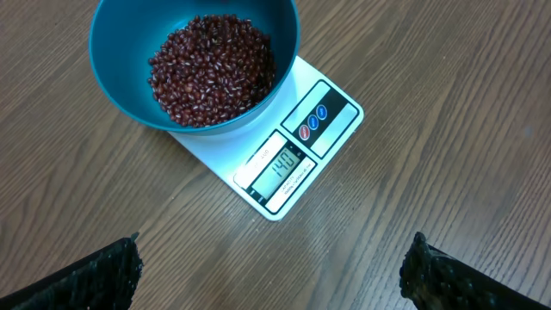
For this image, determine the depth of the spot at pixel (x=417, y=118). Round it. Say it as you would aloud.
Thirty-one centimetres
Depth check: which is nearer the camera, the spot at pixel (x=121, y=64) or the spot at pixel (x=485, y=127)?
The spot at pixel (x=121, y=64)
What distance is the spot at pixel (x=90, y=158) from the camera at? Round it. Say it as you would aloud.
Thirty centimetres
